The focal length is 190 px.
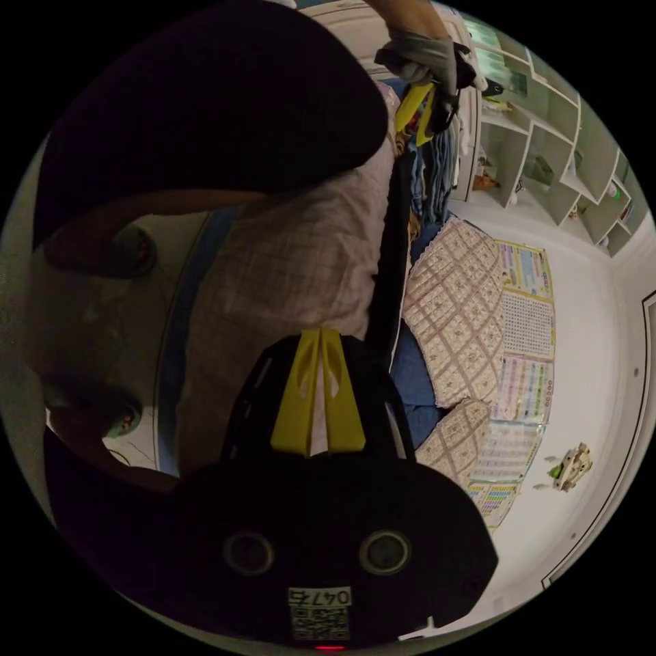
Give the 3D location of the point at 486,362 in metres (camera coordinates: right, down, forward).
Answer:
(0.989, 0.180, 0.986)

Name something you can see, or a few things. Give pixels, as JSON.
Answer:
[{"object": "narrow dark band", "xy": [389, 272]}]

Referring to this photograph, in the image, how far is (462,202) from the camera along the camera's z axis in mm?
1388

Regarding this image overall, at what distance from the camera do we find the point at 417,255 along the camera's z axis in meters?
1.054

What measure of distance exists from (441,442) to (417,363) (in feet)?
1.738

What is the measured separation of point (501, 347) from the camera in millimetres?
1000

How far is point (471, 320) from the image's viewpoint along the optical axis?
3.295 ft

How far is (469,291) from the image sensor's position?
1.022 metres

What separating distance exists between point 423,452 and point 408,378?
18.34 inches

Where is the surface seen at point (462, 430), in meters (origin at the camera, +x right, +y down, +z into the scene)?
(0.829, 0.610, 0.960)

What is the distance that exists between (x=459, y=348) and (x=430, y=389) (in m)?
0.303

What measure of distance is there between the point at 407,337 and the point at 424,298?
0.799 feet

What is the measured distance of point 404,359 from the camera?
103.3 cm

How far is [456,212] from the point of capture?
1.400 meters

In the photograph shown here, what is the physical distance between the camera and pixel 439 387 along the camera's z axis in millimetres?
987
